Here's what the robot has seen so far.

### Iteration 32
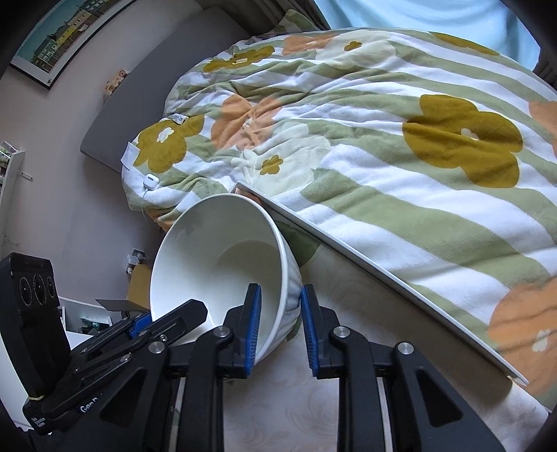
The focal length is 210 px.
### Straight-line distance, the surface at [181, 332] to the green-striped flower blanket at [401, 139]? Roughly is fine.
438 millimetres

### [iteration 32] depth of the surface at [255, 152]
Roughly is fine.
541 millimetres

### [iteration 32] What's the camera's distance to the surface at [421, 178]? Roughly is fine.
295 millimetres


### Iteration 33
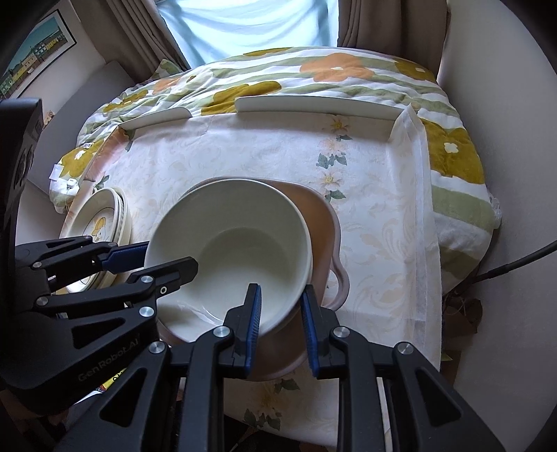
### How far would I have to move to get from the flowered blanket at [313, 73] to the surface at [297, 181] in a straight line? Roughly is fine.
728 millimetres

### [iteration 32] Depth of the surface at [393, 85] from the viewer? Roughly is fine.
364 millimetres

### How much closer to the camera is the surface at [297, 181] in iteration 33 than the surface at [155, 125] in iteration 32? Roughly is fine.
400 millimetres

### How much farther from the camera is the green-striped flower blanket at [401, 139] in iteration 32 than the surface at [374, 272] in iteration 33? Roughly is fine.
139 millimetres

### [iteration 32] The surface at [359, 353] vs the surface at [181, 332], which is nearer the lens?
The surface at [359, 353]

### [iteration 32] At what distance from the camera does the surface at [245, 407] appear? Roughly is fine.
144 millimetres

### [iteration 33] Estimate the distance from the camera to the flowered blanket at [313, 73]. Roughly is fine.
661 millimetres

